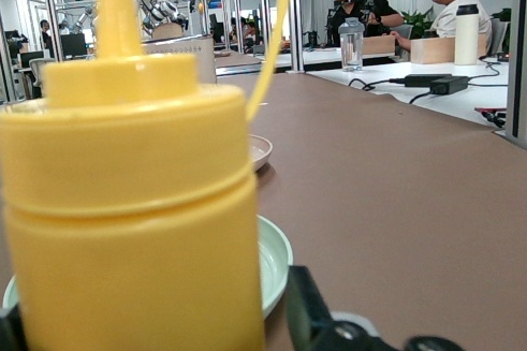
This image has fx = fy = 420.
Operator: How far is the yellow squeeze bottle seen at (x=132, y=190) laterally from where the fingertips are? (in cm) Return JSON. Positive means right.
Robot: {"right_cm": -0.6}
